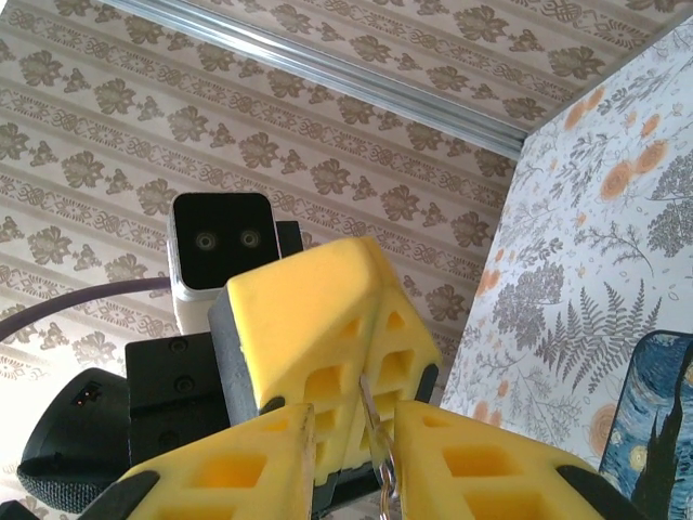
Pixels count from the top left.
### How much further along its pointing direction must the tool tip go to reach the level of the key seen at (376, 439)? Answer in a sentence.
Counting only the direction the gripper points, the key seen at (376, 439) is ahead of the jaw tips by 8 mm.

